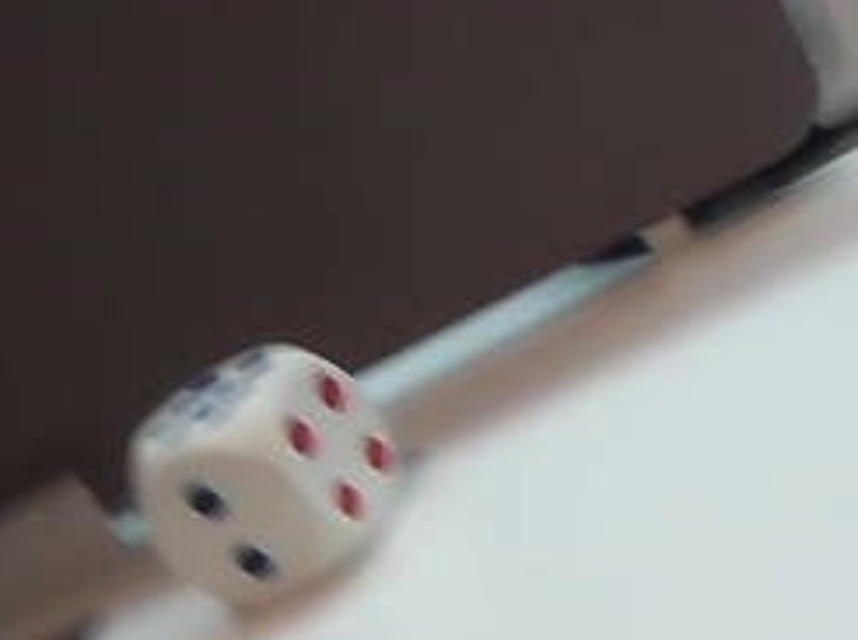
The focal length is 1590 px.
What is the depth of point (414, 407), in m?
0.808
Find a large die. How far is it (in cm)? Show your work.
Location: (267, 463)
Endpoints: (151, 543), (374, 404)
Size in pixels = √((374 - 151)² + (543 - 404)²) = 263 px
Real size ≈ 11.0 cm
Distance from the camera = focal length × real size / size in pixels = 1590 × 11.0 / 263 = 66.5 cm
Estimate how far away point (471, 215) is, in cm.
78.1
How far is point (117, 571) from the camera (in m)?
0.821
